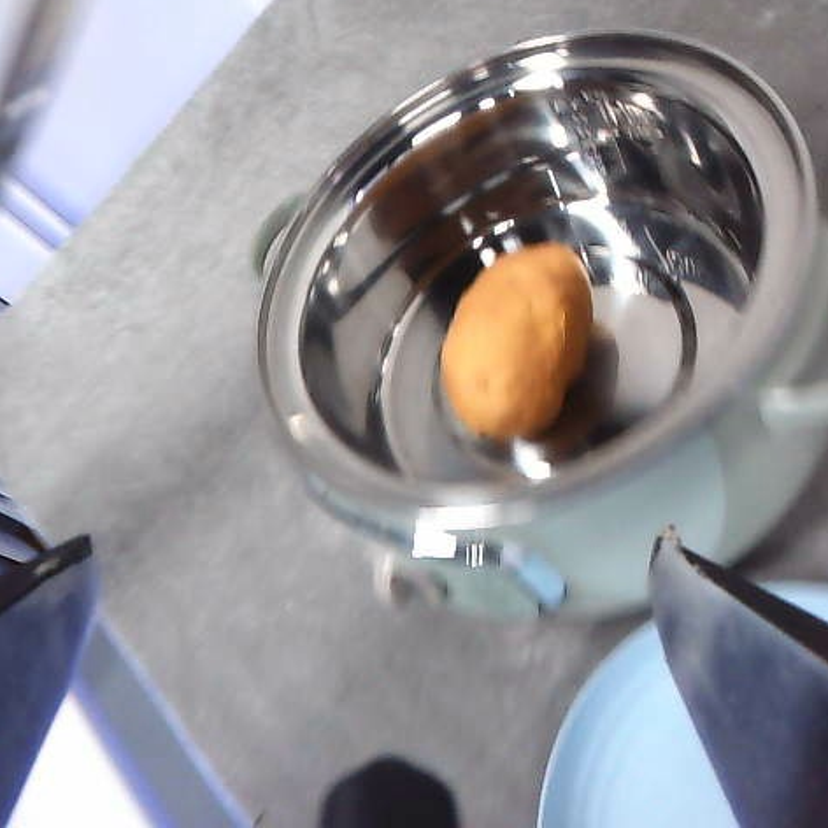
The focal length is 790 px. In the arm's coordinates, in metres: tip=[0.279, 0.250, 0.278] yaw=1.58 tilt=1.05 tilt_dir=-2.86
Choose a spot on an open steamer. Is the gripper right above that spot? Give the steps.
Open steamer: pixel (648, 495)
Where the gripper would land: (634, 804)
Gap right in the picture: about 0.037 m
Gap up in the picture: about 0.077 m
Picture right, in the arm's axes = (cos(yaw), sin(yaw)) = (cos(1.58), sin(1.58)) = (-0.009, 1.000)
Picture up, in the arm's axes = (-sin(yaw), cos(yaw)) = (-1.000, -0.009)
Move = gap right * picture right + gap up * picture up = 0.037 * (-0.009, 1.000) + 0.077 * (-1.000, -0.009) = (-0.077, 0.036) m
New position = tip + move = (0.279, 0.250) + (-0.077, 0.036) = (0.202, 0.286) m
Distance to move = sqrt((-0.077)^2 + 0.036^2) = 0.085 m
Lined up (within 0.02 m)? 0.085 >= 0.02, so no
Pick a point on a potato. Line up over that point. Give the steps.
Potato: pixel (516, 342)
Where the gripper would land: (634, 804)
Gap right in the picture: about -0.002 m
Gap up in the picture: about 0.164 m
Picture right, in the arm's axes = (cos(yaw), sin(yaw)) = (cos(1.58), sin(1.58)) = (-0.009, 1.000)
Picture up, in the arm's axes = (-sin(yaw), cos(yaw)) = (-1.000, -0.009)
Move = gap right * picture right + gap up * picture up = -0.002 * (-0.009, 1.000) + 0.164 * (-1.000, -0.009) = (-0.164, -0.003) m
New position = tip + move = (0.279, 0.250) + (-0.164, -0.003) = (0.115, 0.247) m
Distance to move = sqrt((-0.164)^2 + (-0.003)^2) = 0.164 m
Lined up to begin with (within 0.02 m)? 0.164 >= 0.02, so no
